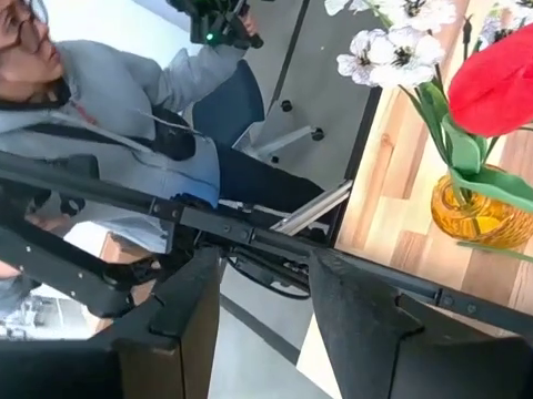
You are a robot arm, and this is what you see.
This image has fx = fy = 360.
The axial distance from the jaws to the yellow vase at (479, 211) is 7 in.
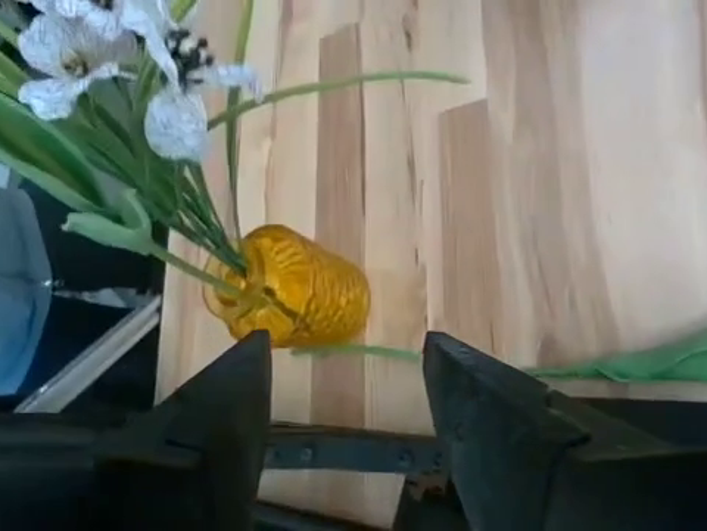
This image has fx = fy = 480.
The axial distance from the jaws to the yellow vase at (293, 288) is 6 in.
